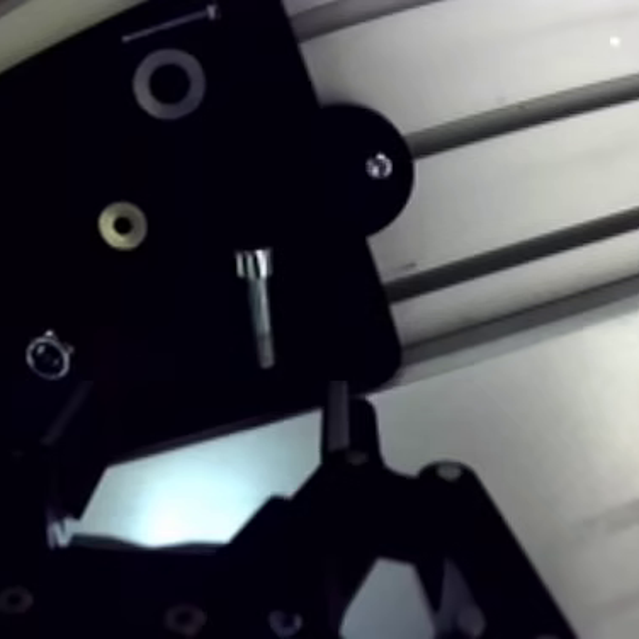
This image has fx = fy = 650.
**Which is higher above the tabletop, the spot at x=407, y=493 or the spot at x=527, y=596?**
spot at x=527, y=596

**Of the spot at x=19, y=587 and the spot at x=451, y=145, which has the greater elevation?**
spot at x=19, y=587

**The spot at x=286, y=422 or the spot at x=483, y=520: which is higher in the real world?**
spot at x=483, y=520

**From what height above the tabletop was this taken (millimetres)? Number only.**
214

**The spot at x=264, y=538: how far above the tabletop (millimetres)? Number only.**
138

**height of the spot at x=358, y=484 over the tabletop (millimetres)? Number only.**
118

